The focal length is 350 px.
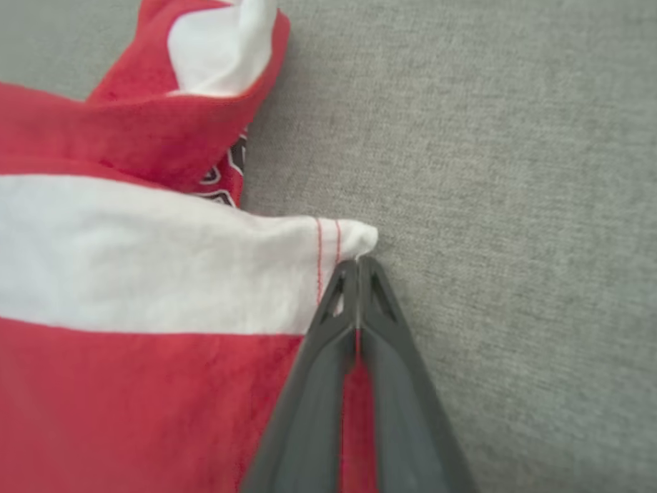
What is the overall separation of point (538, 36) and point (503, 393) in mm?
108

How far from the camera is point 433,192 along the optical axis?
0.102 metres

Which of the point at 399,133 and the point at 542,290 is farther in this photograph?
the point at 399,133

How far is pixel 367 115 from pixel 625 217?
7.9 centimetres

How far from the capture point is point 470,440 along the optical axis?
0.084m

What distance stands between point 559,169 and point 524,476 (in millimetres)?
77

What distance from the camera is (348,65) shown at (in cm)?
12.6

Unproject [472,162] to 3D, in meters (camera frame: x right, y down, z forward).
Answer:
(0.042, -0.024, 0.101)

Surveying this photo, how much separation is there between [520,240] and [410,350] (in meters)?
0.045

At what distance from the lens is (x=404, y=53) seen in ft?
0.394

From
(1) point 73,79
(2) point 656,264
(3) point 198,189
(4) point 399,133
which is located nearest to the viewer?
(2) point 656,264

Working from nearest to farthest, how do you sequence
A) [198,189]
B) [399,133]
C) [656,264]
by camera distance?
[656,264] → [399,133] → [198,189]

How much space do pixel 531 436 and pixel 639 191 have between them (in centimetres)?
6.7

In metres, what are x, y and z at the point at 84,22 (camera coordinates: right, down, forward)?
(-0.143, -0.131, 0.203)

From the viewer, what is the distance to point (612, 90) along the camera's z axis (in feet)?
0.308

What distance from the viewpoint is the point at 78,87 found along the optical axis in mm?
180

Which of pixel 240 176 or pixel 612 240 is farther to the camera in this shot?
pixel 240 176

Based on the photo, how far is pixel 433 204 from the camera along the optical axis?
10.1 centimetres

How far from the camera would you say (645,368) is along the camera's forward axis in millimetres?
75

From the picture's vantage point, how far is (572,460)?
0.076 m

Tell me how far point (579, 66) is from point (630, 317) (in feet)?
0.240

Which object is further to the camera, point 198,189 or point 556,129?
point 198,189

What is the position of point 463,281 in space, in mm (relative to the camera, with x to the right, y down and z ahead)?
(36, 9, 93)
